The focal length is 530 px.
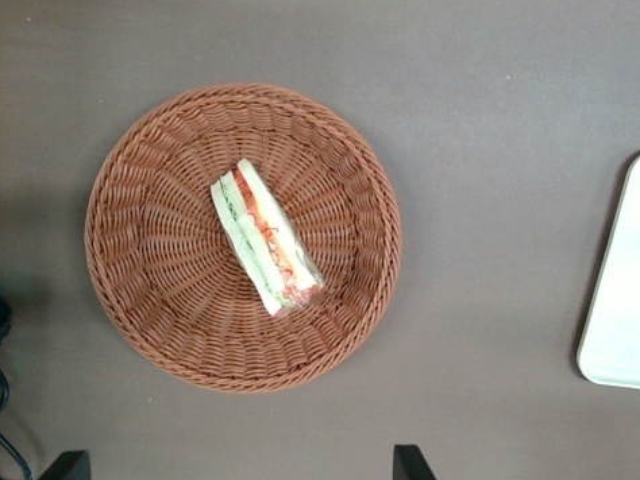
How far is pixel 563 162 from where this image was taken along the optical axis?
0.548 metres

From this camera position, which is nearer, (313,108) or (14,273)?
(313,108)

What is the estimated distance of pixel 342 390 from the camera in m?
0.580

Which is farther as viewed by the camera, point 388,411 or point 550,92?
point 388,411

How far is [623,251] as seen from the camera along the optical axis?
1.859 ft

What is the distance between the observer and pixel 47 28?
1.632 feet

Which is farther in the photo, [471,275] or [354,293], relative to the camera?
[471,275]

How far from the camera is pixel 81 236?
53.3cm

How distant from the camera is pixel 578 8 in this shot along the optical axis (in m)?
0.521

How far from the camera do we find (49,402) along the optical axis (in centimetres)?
56.4

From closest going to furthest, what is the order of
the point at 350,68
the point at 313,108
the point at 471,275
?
the point at 313,108
the point at 350,68
the point at 471,275

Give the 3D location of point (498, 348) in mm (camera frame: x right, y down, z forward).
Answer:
(200, 122, 581)

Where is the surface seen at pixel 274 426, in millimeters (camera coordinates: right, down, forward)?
(-51, 212, 584)

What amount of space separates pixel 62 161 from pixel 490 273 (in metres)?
0.456

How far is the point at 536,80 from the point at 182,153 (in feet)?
1.176

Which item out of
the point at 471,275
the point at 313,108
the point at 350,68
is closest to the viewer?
the point at 313,108

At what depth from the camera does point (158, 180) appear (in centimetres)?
51.3

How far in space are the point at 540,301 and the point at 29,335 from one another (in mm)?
554

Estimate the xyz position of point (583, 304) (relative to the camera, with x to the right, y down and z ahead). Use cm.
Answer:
(29.2, 7.1, 57.7)

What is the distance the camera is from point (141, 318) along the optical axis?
0.511 meters

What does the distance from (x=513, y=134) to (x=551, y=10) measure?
0.399 ft

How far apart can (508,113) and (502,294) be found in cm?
19.1

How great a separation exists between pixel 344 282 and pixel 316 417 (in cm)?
16.6
